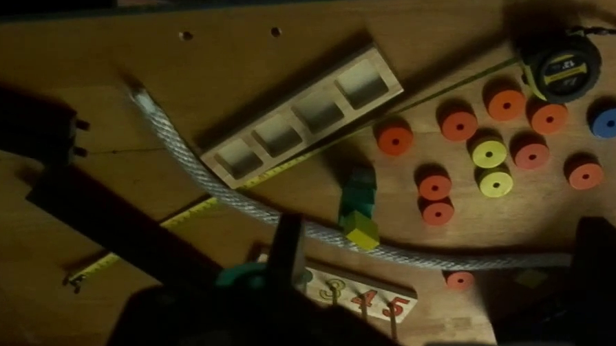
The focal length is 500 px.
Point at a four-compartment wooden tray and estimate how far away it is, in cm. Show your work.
Position in the image: (298, 122)
Edge pixels: (287, 98), (315, 144)
Size in pixels = √((315 − 287)² + (144 − 98)²) = 54 px
Actual size ≈ 5.6 cm
Depth = focal length × actual size / size in pixels = 500 × 5.6 / 54 = 51.9 cm
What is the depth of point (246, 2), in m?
0.447
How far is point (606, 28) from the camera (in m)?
0.439
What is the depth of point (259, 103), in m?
0.499
